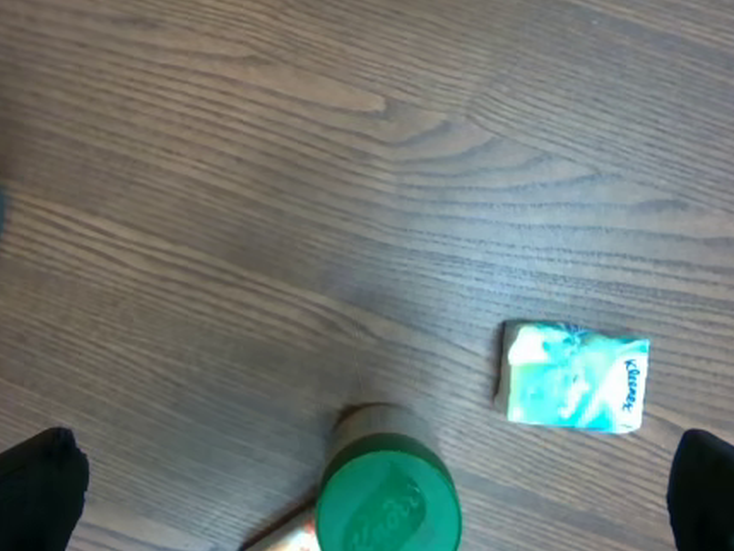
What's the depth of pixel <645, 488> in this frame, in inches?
Looks like 3.6in.

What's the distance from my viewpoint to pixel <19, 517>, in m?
Its depth is about 0.080m.

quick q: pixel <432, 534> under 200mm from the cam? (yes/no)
no

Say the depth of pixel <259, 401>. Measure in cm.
The depth is 32.7cm.

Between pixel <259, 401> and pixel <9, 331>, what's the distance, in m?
Estimated: 0.157m.

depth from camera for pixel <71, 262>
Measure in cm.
Roughly 32.6cm.

